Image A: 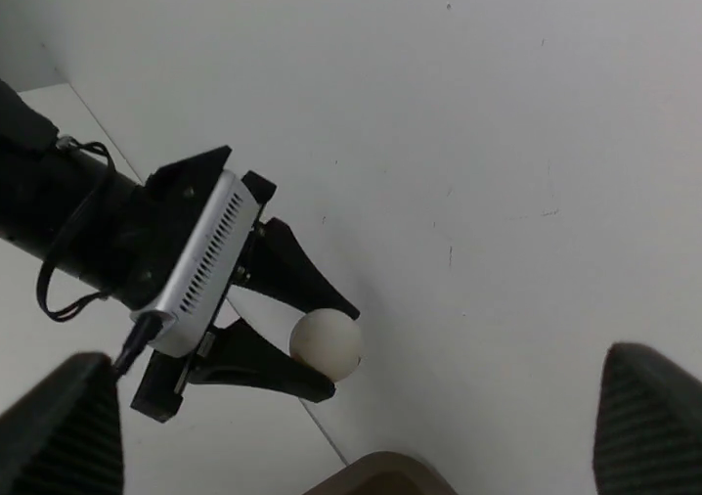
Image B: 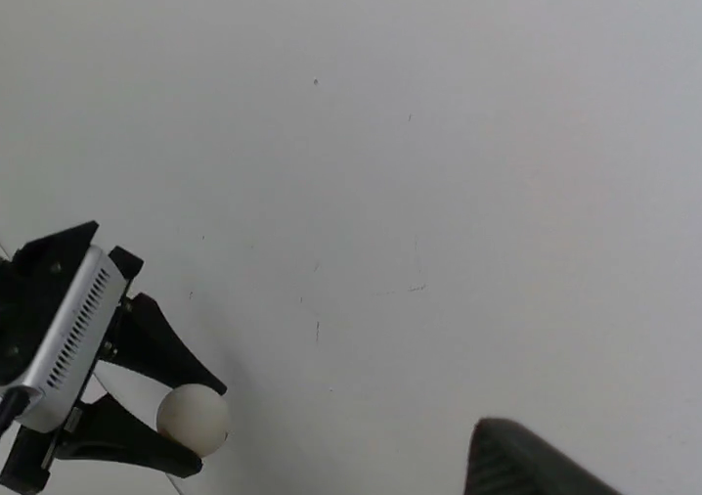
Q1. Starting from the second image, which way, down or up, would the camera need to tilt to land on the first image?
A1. down

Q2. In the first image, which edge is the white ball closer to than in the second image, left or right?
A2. right

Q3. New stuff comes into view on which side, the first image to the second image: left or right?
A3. right

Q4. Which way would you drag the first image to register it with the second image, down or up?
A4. down

